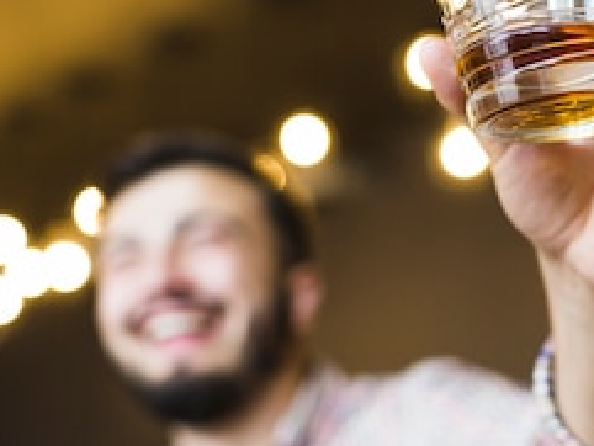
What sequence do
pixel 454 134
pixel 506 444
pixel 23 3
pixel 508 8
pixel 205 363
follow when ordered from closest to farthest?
pixel 508 8 → pixel 506 444 → pixel 205 363 → pixel 454 134 → pixel 23 3

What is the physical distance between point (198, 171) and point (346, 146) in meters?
5.54

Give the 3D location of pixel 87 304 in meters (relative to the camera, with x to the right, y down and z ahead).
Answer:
(-1.35, 0.53, 8.51)

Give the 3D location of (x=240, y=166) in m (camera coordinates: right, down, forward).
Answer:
(-0.06, -0.06, 1.50)

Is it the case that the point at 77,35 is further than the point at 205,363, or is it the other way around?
the point at 77,35

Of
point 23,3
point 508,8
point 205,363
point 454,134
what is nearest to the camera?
point 508,8

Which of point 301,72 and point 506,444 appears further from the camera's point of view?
point 301,72

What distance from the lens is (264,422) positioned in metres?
1.39

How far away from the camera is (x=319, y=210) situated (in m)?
7.27

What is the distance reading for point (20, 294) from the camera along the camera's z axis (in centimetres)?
430

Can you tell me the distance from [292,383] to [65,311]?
7.34 metres

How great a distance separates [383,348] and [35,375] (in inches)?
116

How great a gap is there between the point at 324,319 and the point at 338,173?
0.78 meters

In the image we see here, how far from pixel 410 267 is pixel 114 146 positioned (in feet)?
5.33

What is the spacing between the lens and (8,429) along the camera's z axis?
8.93m

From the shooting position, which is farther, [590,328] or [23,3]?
[23,3]

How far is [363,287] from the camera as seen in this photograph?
701 centimetres

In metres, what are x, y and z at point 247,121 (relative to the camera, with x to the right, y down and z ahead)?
(-0.24, -0.49, 6.46)

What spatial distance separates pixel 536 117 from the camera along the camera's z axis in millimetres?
641

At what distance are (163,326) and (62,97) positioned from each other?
16.3 feet

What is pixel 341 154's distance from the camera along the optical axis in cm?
701

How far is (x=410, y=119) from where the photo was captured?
675 centimetres

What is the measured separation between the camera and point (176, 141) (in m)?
1.52
